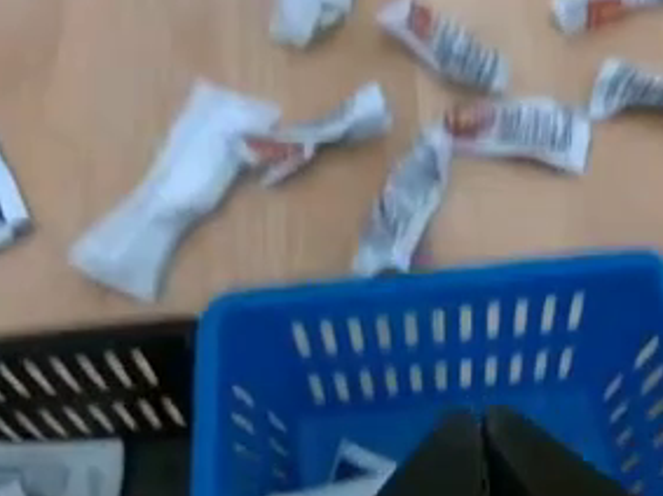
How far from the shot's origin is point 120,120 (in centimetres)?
29.1

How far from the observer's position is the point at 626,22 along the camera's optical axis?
0.935 feet

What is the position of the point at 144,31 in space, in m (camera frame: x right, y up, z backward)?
(-0.073, 0.085, -0.313)

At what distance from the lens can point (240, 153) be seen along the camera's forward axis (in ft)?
0.890

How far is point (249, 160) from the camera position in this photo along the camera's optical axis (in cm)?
26.9

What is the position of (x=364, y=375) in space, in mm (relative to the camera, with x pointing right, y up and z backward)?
(9, -35, -205)

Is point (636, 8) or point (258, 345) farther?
point (636, 8)

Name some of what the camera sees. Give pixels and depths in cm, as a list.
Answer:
- blue bin (443, 349): 19.7 cm

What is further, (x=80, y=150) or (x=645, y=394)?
(x=80, y=150)

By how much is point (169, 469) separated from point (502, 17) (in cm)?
20.3

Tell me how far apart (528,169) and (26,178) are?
0.177 meters

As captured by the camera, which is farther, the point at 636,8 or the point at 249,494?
the point at 636,8

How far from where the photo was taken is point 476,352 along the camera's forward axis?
198mm

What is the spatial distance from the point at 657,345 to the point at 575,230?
77mm

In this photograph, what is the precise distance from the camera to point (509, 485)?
0.258ft

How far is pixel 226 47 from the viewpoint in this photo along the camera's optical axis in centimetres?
30.3

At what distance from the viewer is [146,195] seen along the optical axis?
0.871ft

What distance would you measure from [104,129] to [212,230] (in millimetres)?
64
